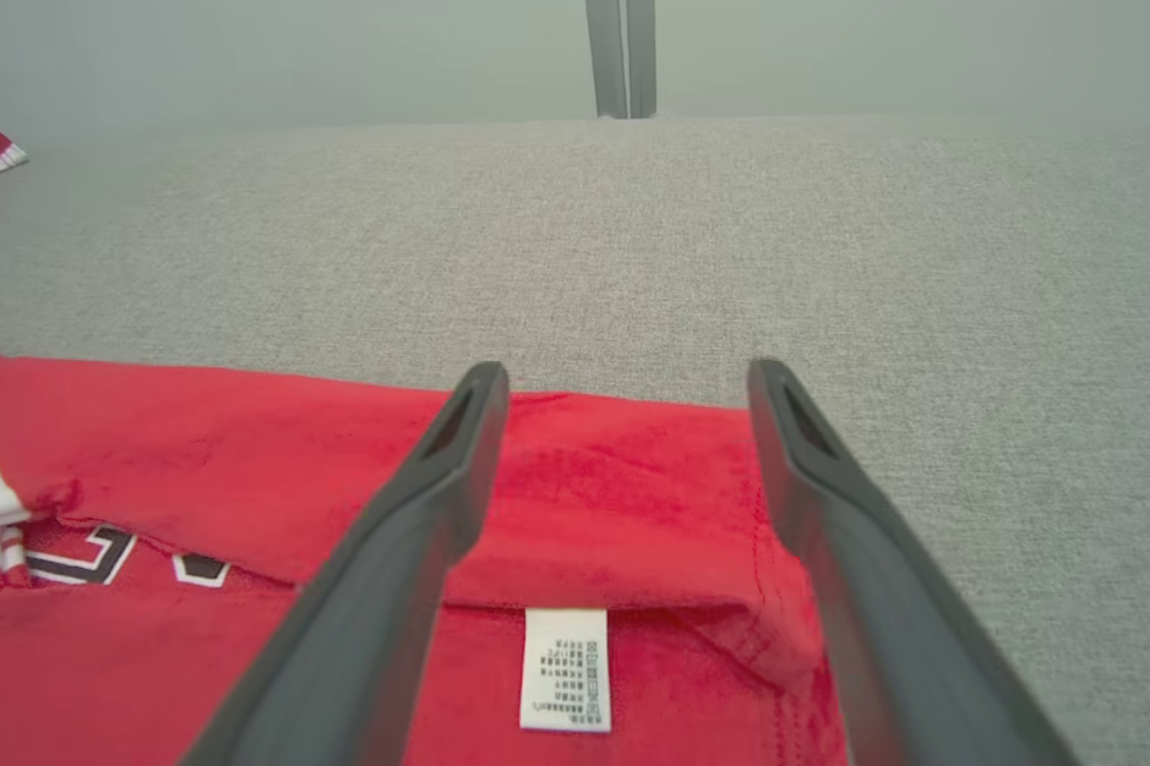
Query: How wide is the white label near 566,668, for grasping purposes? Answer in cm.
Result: Around 2.5cm.
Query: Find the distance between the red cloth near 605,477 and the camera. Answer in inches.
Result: Around 8.0in.
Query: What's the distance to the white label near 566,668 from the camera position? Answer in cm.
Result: Around 17.1cm.
